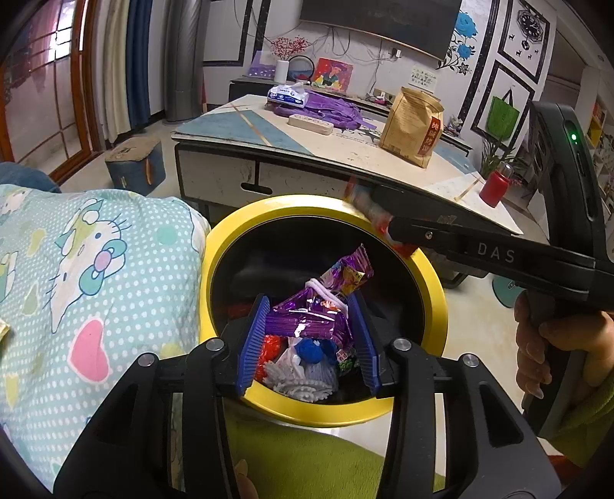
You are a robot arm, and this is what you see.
how much further is point [168, 136] than the round trash bin @ [214, 269] from the cam
Tell me briefly. Answer: Approximately 1.309 m.
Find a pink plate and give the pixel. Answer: The camera can't see the pink plate from here.
For the log: distance between point [307, 52] and point [198, 73]? Tell me briefly. Answer: Straight line: 0.992 m.
Report the depth value at point [332, 153]. Tell me briefly. Answer: The camera is 0.649 m from point [332, 153].
